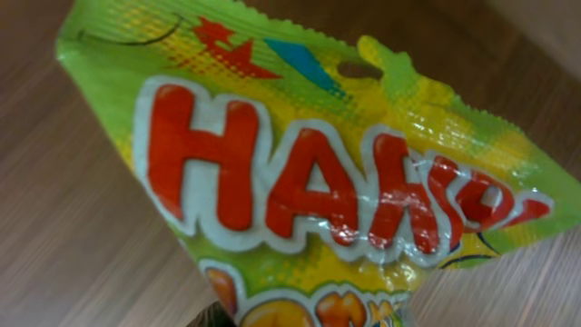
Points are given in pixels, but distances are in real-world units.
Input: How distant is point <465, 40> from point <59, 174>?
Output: 33.5 centimeters.
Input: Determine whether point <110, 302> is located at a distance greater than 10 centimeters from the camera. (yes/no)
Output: Yes.
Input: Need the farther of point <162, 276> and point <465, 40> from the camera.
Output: Point <465, 40>.
